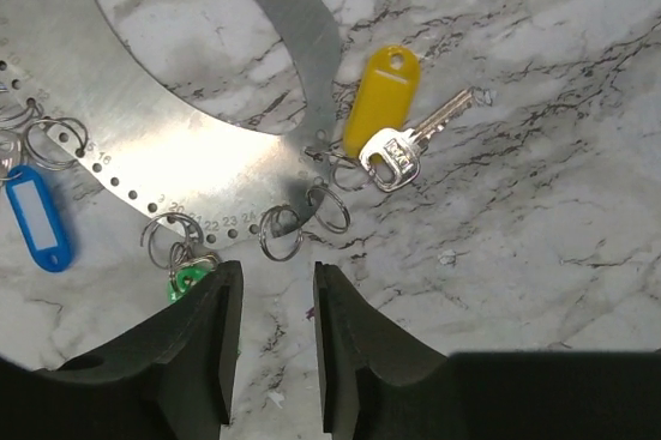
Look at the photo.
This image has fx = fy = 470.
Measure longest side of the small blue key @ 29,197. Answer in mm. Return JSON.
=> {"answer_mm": 49}
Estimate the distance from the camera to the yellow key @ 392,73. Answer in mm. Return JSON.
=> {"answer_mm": 188}
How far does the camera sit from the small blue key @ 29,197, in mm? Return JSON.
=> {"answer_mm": 202}
